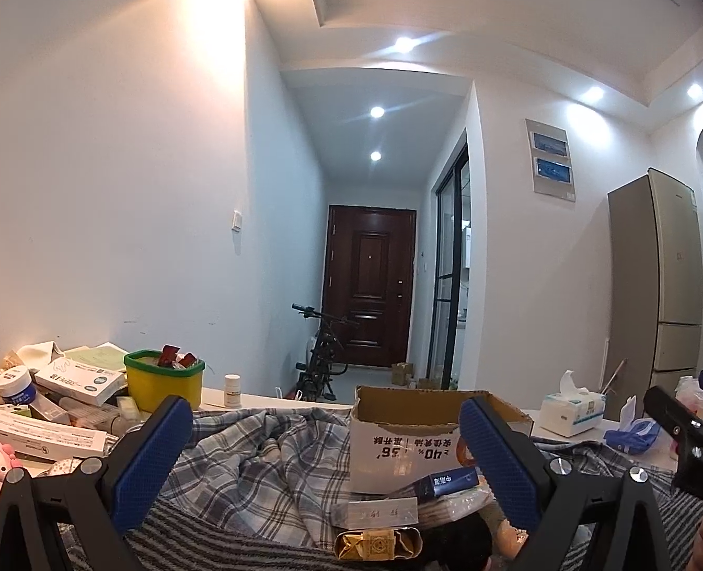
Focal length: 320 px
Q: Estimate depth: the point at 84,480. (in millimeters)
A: The camera is 46 millimeters from the point at 84,480.
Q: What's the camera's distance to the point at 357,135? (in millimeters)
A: It's about 2795 millimeters away.
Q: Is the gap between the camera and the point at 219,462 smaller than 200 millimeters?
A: No.
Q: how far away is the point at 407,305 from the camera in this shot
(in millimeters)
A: That's 4254 millimeters.
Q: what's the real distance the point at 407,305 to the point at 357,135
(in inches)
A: Approximately 91.7 inches.
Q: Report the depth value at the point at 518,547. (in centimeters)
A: Roughly 16.1 centimeters from the viewpoint.
